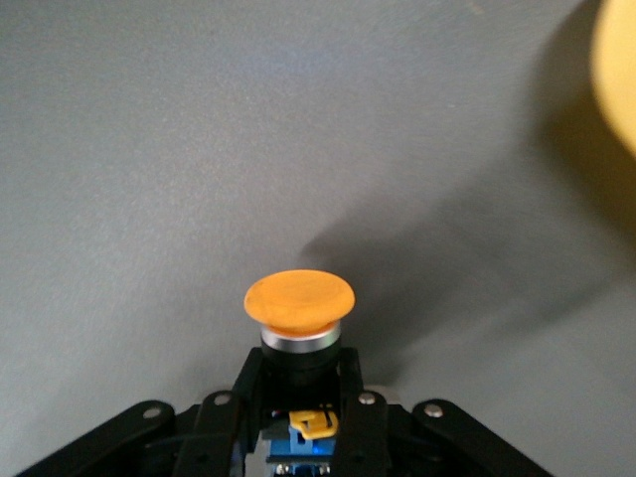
**Compute the real length of the orange-yellow-capped button at pixel (296, 302). [meters]**
~0.037 m

